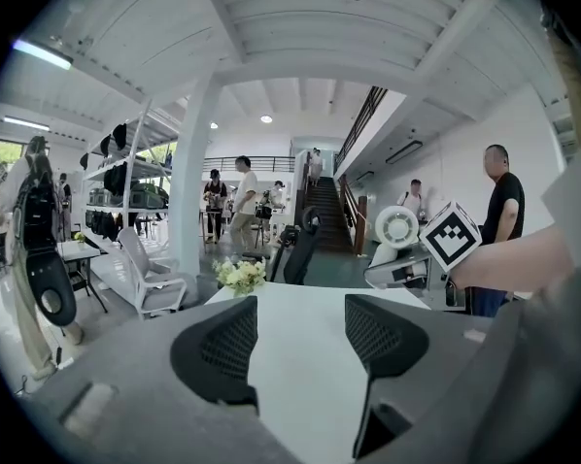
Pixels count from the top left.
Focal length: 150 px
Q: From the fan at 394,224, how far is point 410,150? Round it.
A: The direct distance between the fan at 394,224 and point 410,150 works out to 3.3m.
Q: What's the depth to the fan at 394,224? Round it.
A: The fan at 394,224 sits 0.2m from the camera.
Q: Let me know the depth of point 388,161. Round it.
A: The picture puts point 388,161 at a depth of 2.8m.
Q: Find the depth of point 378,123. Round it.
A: The picture puts point 378,123 at a depth of 1.9m.
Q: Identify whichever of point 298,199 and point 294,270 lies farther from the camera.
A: Measured from the camera, the farther of point 298,199 and point 294,270 is point 298,199.
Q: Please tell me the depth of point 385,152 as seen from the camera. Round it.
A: The picture puts point 385,152 at a depth of 3.0m.
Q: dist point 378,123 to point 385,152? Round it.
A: The segment joining point 378,123 and point 385,152 has a length of 1.5m.
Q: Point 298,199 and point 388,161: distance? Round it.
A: Point 298,199 and point 388,161 are 2.3m apart.
